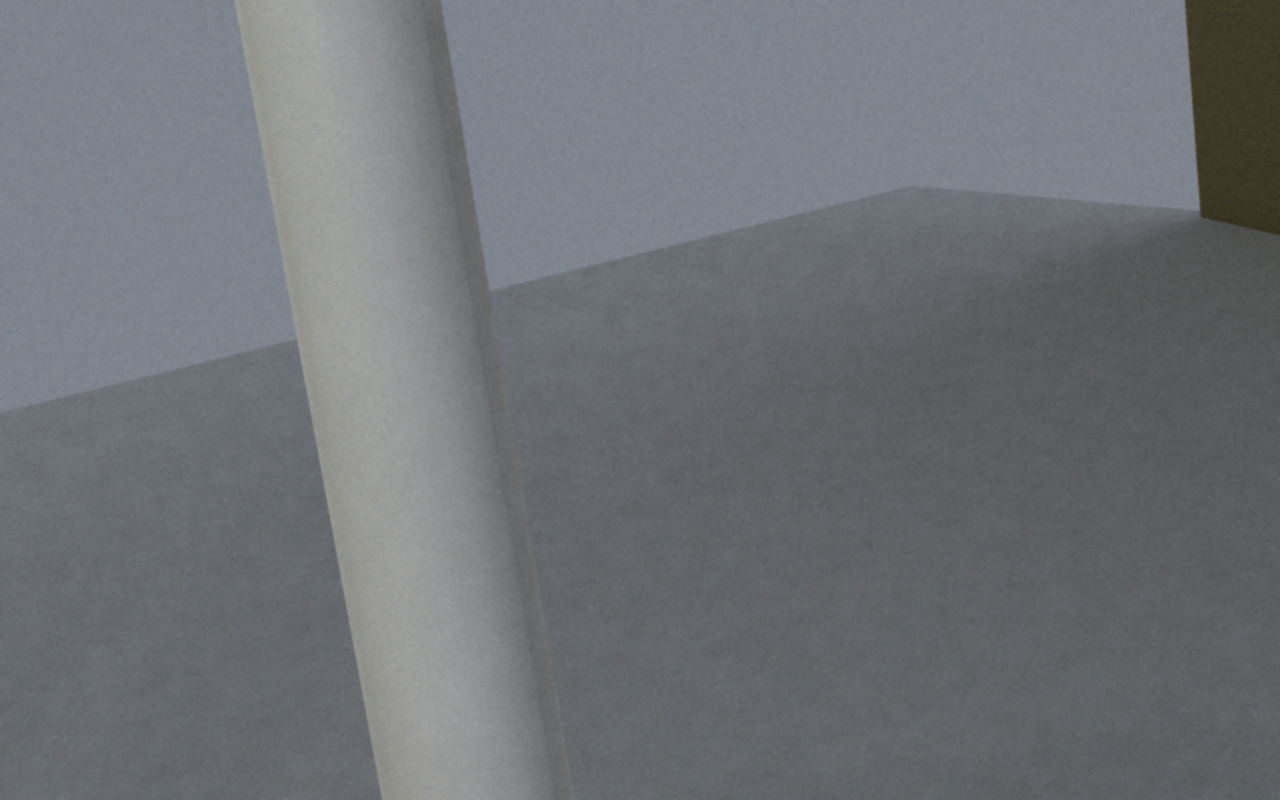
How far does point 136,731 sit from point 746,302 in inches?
100.24

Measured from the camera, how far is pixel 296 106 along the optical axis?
0.49 m

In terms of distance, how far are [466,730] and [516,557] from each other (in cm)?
3.7

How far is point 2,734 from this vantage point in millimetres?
3502

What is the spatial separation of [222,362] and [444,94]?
538.0cm

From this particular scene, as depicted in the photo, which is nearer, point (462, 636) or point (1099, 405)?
point (462, 636)

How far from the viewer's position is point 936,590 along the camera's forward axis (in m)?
3.60

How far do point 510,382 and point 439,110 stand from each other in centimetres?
473.9

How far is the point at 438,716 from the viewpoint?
0.52m

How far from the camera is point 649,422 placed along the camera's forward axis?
4.76m

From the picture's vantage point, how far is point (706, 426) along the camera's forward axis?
4673mm

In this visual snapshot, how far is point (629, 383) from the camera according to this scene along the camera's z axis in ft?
16.69

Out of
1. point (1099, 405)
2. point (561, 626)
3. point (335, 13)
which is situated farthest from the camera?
point (1099, 405)

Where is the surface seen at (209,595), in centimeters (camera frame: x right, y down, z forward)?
(-68.5, 31.1, 402.3)

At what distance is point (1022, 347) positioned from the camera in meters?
4.97

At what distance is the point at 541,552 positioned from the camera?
4.02 meters

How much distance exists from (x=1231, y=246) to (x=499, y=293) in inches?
69.10

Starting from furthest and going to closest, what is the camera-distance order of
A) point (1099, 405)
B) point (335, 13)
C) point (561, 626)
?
point (1099, 405) → point (561, 626) → point (335, 13)

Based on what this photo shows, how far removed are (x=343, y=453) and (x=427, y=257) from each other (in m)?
0.04

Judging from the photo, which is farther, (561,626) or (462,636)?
(561,626)

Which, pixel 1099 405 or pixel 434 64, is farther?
pixel 1099 405

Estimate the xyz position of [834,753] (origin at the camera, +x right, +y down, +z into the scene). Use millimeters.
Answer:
(235, 428, 3057)

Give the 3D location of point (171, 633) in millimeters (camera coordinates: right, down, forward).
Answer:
(-714, 356, 3854)
